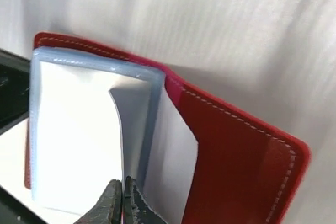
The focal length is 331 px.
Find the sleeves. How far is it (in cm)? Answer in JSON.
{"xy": [75, 139], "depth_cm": 17.9}
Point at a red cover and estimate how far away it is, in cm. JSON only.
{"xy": [242, 180], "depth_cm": 14.5}
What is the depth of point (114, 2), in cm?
16.4
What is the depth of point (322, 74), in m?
0.12
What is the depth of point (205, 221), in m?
0.16
